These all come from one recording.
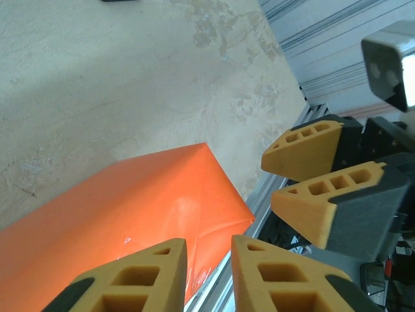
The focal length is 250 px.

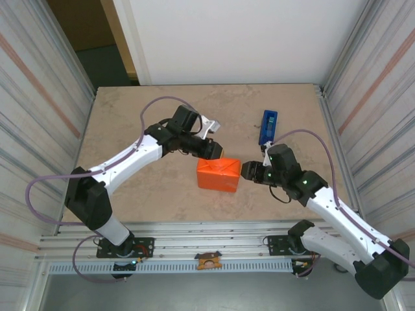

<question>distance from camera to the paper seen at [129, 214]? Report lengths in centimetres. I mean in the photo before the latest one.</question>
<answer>Approx. 12.6 cm</answer>
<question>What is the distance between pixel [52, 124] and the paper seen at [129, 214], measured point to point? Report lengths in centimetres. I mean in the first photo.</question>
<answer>Approx. 17.0 cm</answer>
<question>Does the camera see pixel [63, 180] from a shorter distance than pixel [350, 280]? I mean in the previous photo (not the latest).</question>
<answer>No</answer>
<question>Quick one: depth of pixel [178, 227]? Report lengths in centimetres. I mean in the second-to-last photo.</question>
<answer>Approx. 13.7 cm</answer>
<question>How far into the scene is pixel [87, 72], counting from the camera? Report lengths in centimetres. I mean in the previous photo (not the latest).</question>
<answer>Approx. 26.9 cm</answer>
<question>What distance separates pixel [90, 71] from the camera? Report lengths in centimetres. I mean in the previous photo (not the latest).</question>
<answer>Approx. 27.1 cm</answer>
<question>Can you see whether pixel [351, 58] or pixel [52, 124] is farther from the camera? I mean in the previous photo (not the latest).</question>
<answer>Pixel [351, 58]</answer>
